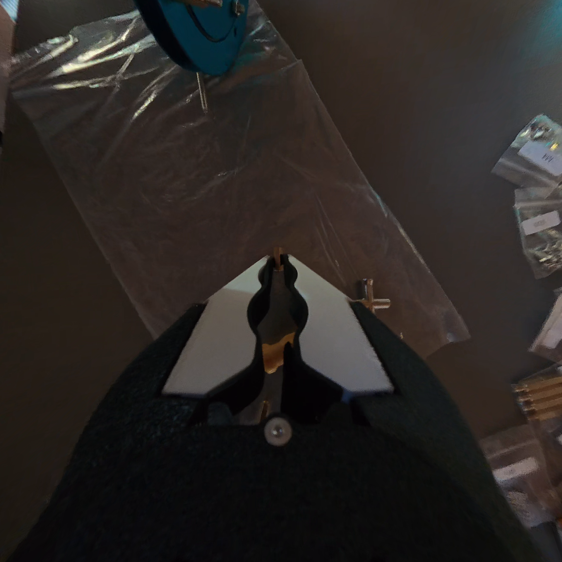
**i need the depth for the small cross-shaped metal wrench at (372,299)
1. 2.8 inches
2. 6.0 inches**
2.

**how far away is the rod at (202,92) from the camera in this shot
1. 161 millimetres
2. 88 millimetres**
1.

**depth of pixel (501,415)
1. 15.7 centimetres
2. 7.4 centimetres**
1.

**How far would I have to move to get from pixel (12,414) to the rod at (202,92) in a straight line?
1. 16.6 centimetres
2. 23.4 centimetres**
2.

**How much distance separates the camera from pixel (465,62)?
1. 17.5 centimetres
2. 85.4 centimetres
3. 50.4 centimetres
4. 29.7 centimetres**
1.

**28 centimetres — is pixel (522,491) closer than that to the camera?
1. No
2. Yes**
2.

